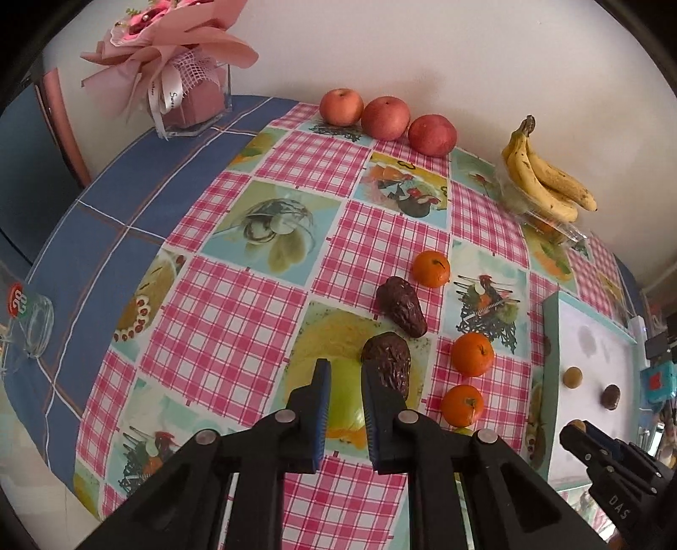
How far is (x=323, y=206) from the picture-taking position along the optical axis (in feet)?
0.90

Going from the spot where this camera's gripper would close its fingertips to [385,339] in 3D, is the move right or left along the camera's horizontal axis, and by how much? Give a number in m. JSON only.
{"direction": "right", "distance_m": 0.031}

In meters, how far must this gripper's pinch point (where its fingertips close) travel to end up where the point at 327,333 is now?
0.09

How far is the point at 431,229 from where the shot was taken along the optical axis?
0.916 ft

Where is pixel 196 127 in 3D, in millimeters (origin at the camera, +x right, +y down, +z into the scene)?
(-247, -287, 317)

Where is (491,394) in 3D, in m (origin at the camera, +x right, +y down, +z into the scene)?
(0.142, 0.093, 0.207)

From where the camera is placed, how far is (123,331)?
0.18 meters

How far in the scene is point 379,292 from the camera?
21.5 centimetres

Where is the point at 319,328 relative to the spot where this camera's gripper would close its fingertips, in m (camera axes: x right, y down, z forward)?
(-0.019, -0.009, 0.085)

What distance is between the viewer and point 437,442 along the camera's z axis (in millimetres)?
65

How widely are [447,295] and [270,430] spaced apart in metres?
0.22

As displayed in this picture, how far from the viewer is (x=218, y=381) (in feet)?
0.60

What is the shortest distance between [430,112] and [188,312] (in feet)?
1.59

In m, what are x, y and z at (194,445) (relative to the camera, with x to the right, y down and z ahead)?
(-0.045, 0.045, 0.060)

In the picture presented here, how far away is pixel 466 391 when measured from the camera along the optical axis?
18.1 cm

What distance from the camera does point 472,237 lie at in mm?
284

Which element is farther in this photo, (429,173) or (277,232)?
(429,173)

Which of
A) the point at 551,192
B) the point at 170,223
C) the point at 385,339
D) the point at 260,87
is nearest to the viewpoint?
the point at 385,339

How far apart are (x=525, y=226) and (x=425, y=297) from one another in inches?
9.70

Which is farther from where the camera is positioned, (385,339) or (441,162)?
(441,162)

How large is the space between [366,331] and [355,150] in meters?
0.26

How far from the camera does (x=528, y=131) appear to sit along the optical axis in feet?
0.82

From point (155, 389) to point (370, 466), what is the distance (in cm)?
18.8

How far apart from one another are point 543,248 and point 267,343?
397mm

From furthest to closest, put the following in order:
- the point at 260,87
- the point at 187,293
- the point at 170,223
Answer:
the point at 260,87, the point at 170,223, the point at 187,293

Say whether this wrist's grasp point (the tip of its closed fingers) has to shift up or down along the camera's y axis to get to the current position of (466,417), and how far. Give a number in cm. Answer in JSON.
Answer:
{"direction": "down", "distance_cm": 5.8}
